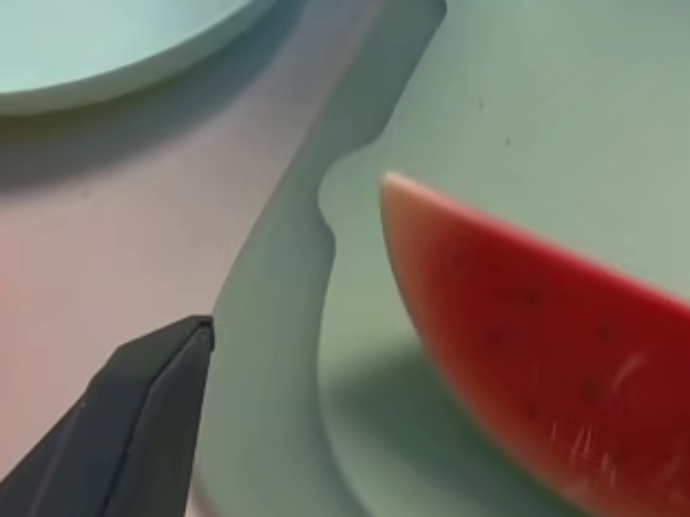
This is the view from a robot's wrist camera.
### Please report the distance between the lens and the surface at (56, 403). (Unit: cm) Answer in a sentence.
The depth at the surface at (56, 403) is 24 cm.

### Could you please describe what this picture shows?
A red watermelon wedge rests on a pale green surface with a raised, wavy edge, with part of a pale round object at the top left and a dark gripper finger at the bottom left.

### So how far away from us is the surface at (107, 299) in this picture? (Unit: cm) Answer in a sentence.
The z-distance from the camera to the surface at (107, 299) is 26 cm.

### Please tell me the depth of the surface at (467, 199) as seen from the camera. (Unit: cm) Answer in a sentence.
Along the camera's viewing axis, the surface at (467, 199) is 26 cm out.

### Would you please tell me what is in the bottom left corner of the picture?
It is a dark grey finger, most likely part of the gripper.

### So how far away from us is the wedge located at (631, 378) in this picture? (Unit: cm) Answer in a sentence.
The wedge located at (631, 378) has a depth from the camera of 15 cm.

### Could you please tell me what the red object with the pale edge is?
A watermelon wedge, possibly a toy

